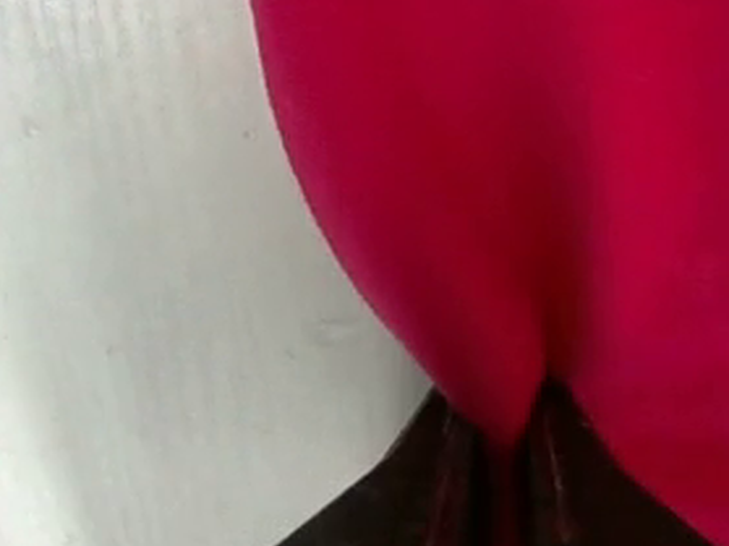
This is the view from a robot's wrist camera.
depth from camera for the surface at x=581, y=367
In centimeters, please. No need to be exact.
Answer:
14 cm from the camera.
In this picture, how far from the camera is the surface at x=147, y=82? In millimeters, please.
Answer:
Depth: 134 mm.
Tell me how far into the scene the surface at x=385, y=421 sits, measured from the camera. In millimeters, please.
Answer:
It's roughly 152 mm from the lens.
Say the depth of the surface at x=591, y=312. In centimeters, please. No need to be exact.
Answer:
The camera is 13 cm from the surface at x=591, y=312.
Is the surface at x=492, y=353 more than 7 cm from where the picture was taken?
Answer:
yes
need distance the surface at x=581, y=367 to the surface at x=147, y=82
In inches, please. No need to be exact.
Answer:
Around 3 in, point to point.
